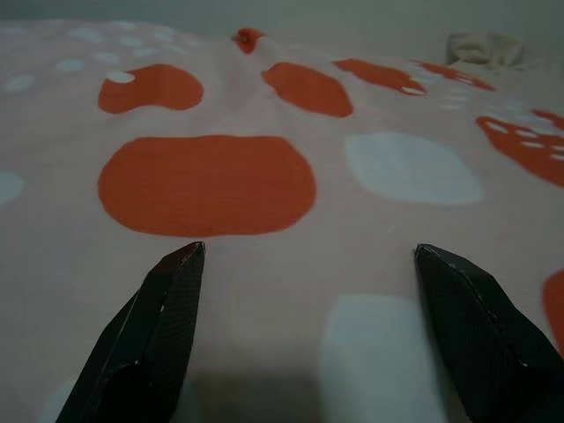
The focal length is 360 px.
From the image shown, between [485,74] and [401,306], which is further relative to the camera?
[485,74]

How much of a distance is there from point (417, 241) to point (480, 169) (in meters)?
0.07

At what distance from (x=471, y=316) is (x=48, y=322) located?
106mm

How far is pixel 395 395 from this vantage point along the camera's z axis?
89mm

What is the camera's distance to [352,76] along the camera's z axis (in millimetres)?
207

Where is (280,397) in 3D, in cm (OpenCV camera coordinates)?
(-0.1, 4.7, 8.8)

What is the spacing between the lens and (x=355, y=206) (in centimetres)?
13.2

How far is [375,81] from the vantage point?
211 mm

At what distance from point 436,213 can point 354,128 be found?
0.186ft

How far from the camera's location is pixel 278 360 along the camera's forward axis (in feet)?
0.30

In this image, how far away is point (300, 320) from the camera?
0.325 feet

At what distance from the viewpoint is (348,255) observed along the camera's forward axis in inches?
4.56

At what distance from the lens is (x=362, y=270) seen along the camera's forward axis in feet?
0.37

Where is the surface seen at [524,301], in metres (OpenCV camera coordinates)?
(0.077, 0.031, 0.113)

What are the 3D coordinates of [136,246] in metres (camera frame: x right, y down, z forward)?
(-0.047, 0.013, 0.113)

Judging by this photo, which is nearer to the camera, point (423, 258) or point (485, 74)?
point (423, 258)

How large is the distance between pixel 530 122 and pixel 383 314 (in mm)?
188

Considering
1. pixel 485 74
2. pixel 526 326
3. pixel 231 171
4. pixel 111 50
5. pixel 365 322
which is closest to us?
pixel 526 326

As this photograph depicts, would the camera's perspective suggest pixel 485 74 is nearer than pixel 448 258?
No

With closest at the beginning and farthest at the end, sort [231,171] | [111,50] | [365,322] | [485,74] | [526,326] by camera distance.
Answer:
[526,326] < [365,322] < [231,171] < [111,50] < [485,74]

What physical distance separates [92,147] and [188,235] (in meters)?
0.06

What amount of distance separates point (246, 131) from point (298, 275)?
0.250ft

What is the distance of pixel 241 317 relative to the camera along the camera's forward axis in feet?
0.33
